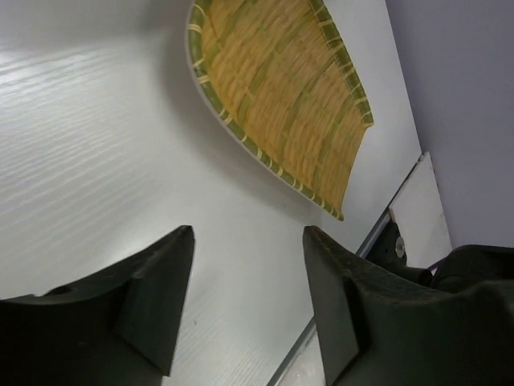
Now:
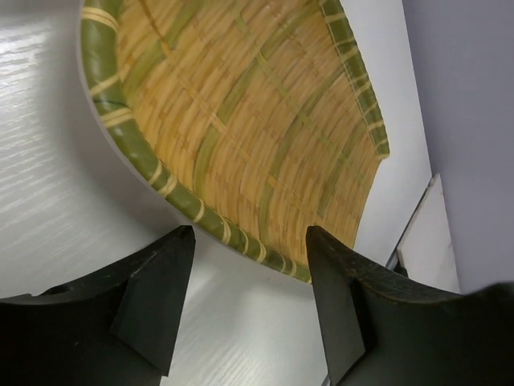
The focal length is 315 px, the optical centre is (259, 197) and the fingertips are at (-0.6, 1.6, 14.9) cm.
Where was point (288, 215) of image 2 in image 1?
[297, 157]
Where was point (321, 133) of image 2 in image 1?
[319, 105]
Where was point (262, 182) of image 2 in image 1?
[278, 134]
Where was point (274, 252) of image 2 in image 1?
[288, 173]
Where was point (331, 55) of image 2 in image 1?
[324, 49]
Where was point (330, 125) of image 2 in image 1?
[326, 99]
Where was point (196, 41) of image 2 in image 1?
[235, 41]
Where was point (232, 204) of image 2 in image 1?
[260, 143]
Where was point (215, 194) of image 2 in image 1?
[251, 134]
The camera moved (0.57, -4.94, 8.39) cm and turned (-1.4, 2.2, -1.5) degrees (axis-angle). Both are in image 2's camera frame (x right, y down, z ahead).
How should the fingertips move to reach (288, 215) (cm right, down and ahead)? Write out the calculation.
In image 1: (297, 157)
Lens distortion: small
Without the rotation = (297, 157) rotated by (1.4, -2.2, 1.5) degrees = (286, 150)
Shift in y = 150 − 215 = -65 px
Pixels from centre = 150 − 197 = -47 px
Depth = (focal length × move down − pixels from centre × move ahead) ÷ shift = (315 × (-4.94) − (-47) × 8.39) ÷ (-65) = (-1556.1 − (-394.33)) ÷ (-65) = -1161.77 ÷ (-65) = 17.9 cm
Right of the camera = (x − centre x) × depth ÷ focal length = (288 − 259) × 17.9 ÷ 315 = 1.6 cm
Down from the camera = (y − centre y) × depth ÷ focal length = (215 − 197) × 17.9 ÷ 315 = 1.0 cm
Offset = (right, down, depth) − fingertips = (1.6, 1.0, 17.9) − (-0.6, 1.6, 14.9) = (2.2, -0.6, 3.0) cm
Between the fingers? no
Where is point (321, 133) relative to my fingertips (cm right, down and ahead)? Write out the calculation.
In image 1: (319, 105)
Lens distortion: small
Without the rotation = (319, 105) rotated by (1.4, -2.2, 1.5) degrees = (309, 99)
Shift in y = 99 − 133 = -34 px
Pixels from centre = 99 − 197 = -98 px
Depth = (focal length × move down − pixels from centre × move ahead) ÷ shift = (315 × (-4.94) − (-98) × 8.39) ÷ (-34) = (-1556.1 − (-822.22)) ÷ (-34) = -733.88 ÷ (-34) = 21.6 cm
Right of the camera = (x − centre x) × depth ÷ focal length = (321 − 259) × 21.6 ÷ 315 = 4.3 cm
Down from the camera = (y − centre y) × depth ÷ focal length = (133 − 197) × 21.6 ÷ 315 = -4.4 cm
Offset = (right, down, depth) − fingertips = (4.3, -4.4, 21.6) − (-0.6, 1.6, 14.9) = (4.9, -6.0, 6.7) cm
Between the fingers? no
